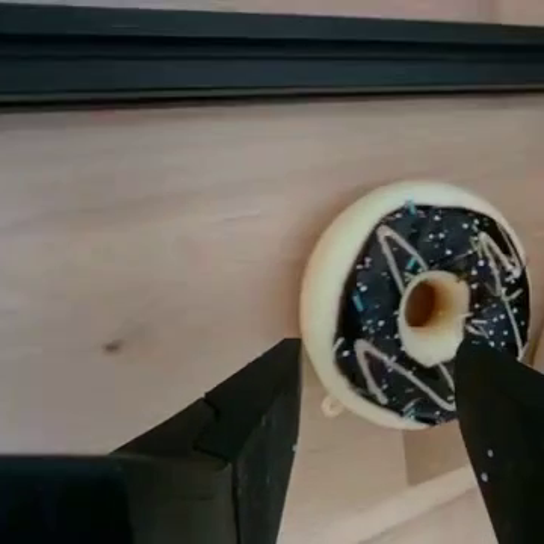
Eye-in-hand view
Taken left-right from the claw, the chocolate-brown donut seen at (420, 302) is located 18 mm right.
The fingertips would draw even with the chocolate-brown donut seen at (420, 302) after a forward move of 57 mm.
